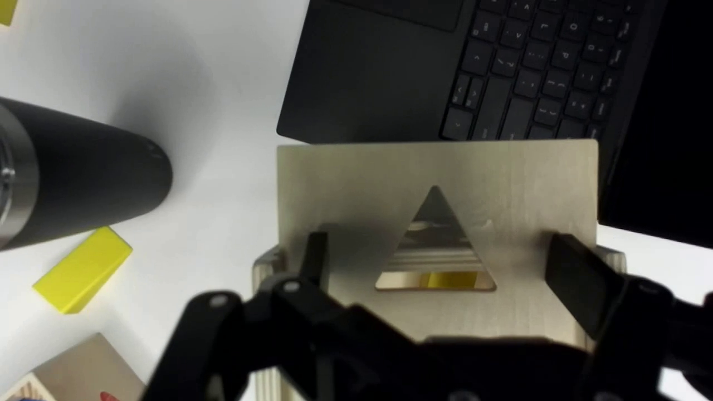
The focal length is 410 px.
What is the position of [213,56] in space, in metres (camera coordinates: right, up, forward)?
(-0.104, 0.104, 0.291)

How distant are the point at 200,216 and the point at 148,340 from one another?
0.10 metres

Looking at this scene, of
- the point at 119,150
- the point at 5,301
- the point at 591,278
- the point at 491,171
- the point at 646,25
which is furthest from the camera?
the point at 5,301

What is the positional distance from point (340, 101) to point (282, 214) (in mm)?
144

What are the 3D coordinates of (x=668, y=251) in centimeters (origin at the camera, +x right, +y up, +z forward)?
(21.6, -3.5, 28.6)

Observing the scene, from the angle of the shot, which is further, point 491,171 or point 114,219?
point 114,219

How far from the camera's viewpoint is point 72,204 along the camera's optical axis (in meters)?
0.19

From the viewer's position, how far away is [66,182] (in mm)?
186

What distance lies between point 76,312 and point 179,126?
155mm

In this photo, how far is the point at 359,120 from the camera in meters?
0.28

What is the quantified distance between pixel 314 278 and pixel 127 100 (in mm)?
249

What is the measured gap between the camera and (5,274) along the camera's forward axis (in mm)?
304

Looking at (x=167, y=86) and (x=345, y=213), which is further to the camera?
(x=167, y=86)

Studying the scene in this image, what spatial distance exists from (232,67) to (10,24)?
16.4 centimetres

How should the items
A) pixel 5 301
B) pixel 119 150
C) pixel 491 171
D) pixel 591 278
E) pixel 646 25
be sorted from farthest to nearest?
pixel 5 301, pixel 646 25, pixel 119 150, pixel 491 171, pixel 591 278

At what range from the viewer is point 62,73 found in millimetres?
296

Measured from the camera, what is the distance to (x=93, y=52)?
0.29m

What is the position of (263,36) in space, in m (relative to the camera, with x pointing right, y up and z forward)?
(-0.067, 0.117, 0.288)

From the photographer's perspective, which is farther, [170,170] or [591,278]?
[170,170]

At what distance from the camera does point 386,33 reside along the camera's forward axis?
0.915 feet

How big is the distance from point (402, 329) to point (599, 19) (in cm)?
24.6

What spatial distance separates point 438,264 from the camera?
16.8cm

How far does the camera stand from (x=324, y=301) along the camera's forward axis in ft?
0.35
